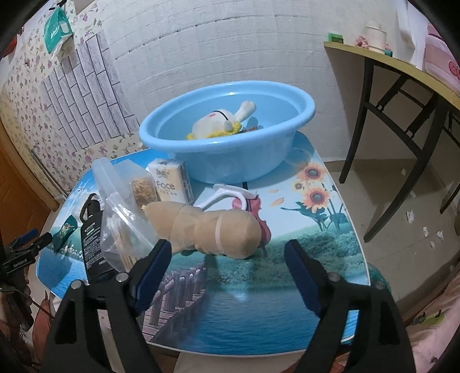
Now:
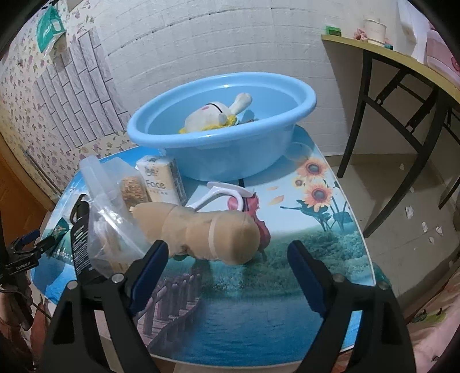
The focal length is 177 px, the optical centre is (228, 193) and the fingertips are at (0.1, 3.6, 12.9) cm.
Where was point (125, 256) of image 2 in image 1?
[136, 250]
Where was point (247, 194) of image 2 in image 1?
[250, 196]
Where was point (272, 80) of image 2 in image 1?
[275, 89]
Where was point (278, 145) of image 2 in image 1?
[279, 151]
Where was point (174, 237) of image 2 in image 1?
[183, 233]
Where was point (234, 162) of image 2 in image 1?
[238, 166]
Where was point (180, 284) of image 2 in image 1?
[187, 277]
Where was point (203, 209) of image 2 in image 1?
[210, 209]
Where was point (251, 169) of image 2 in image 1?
[254, 173]
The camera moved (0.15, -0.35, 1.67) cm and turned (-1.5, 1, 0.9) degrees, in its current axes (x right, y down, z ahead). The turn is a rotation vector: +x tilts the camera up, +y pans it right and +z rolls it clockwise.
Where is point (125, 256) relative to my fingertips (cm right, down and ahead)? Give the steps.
Match in image 1: (136, 250)
Lens distortion: too large to triangulate
Depth by eye ≈ 13.0 cm
Right of the camera ≈ -9.1 cm
Down from the camera ≈ 5.6 cm
From the fingertips = (right, down, depth) - fingertips = (-9.1, 5.6, 13.0) - (0.1, 3.6, 12.9) = (-9.2, 2.0, 0.1) cm
Between the fingers? no
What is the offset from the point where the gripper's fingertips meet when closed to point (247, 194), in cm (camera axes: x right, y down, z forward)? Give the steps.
Match in image 1: (250, 196)
Lens distortion: small
Without the rotation = (250, 196) rotated by (1.5, -1, -0.9) degrees = (247, 191)
Disparity in y = 191 - 194 = -3 px, too small to triangulate
Depth by eye ≈ 19.3 cm
Right of the camera = (x - centre x) × depth / focal length = (247 - 228) × 19.3 / 177 = 2.1 cm
Down from the camera = (y - centre y) × depth / focal length = (194 - 193) × 19.3 / 177 = 0.1 cm
From the fingertips = (right, down, depth) - fingertips = (2.1, 0.1, 19.3) - (0.1, 3.6, 12.9) = (2.0, -3.5, 6.4) cm
Between the fingers? no
